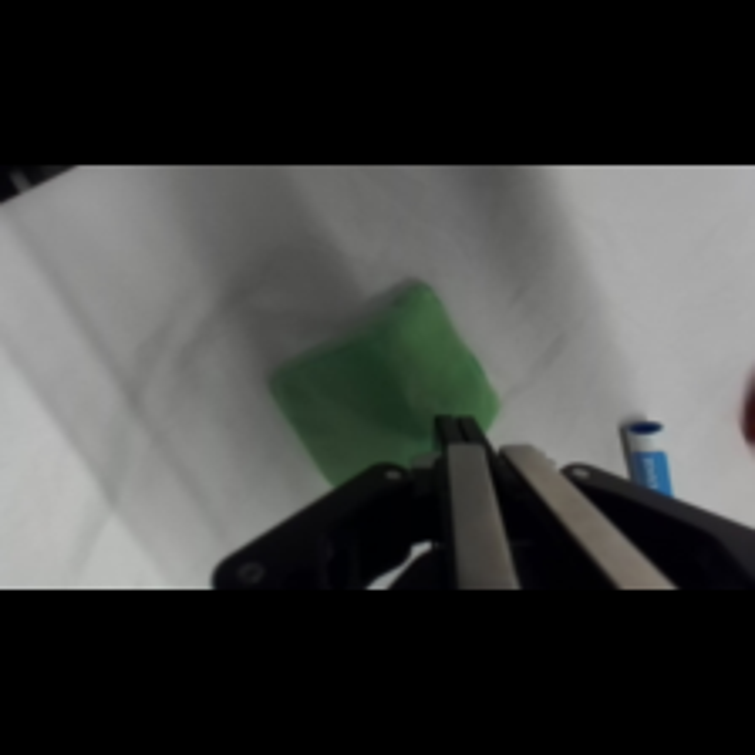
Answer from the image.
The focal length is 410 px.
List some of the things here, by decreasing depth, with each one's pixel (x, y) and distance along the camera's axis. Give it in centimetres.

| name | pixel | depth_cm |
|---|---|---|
| blue and white marker | [648, 463] | 23.0 |
| green cloth | [372, 396] | 19.6 |

